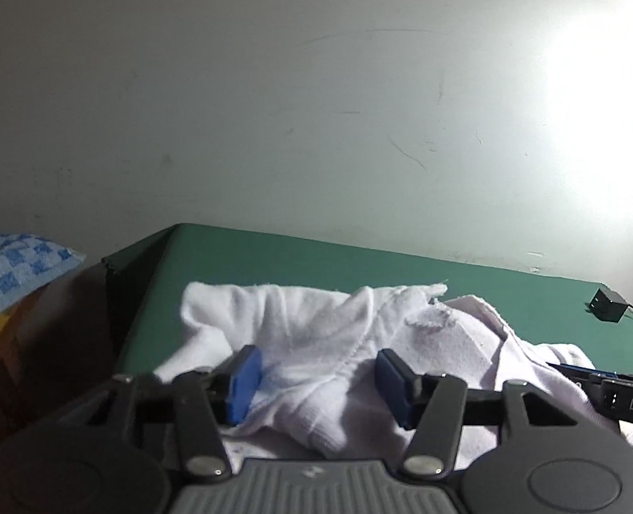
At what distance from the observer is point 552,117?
479 millimetres

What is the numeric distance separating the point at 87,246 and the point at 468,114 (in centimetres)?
57.2

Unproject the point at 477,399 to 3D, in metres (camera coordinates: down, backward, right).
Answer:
(0.040, -0.091, 0.045)

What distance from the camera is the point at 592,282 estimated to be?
65.4cm

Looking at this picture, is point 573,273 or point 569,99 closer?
point 569,99

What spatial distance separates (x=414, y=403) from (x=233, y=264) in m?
0.340

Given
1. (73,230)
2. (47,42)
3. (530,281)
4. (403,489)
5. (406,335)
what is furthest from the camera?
(530,281)

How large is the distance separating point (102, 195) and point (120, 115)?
0.111m

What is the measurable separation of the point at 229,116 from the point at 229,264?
179 mm

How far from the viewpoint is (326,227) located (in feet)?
1.673

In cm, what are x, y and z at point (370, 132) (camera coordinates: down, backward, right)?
(-16.1, -45.8, 7.0)

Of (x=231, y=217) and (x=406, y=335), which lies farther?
(x=231, y=217)

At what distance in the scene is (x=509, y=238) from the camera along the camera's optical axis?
571mm

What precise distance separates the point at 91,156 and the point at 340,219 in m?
0.351

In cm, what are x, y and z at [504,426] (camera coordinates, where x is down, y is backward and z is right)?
(4.0, -7.3, 4.4)

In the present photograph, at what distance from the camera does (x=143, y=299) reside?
0.332 metres

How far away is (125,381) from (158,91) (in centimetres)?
40.5

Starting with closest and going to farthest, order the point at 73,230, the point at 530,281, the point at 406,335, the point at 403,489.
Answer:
the point at 403,489 → the point at 406,335 → the point at 73,230 → the point at 530,281

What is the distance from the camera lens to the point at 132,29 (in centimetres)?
34.6

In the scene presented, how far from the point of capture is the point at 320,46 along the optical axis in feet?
1.304

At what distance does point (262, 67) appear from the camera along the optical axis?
400 mm

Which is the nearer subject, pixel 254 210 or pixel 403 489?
pixel 403 489

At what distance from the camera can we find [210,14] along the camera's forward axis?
357mm
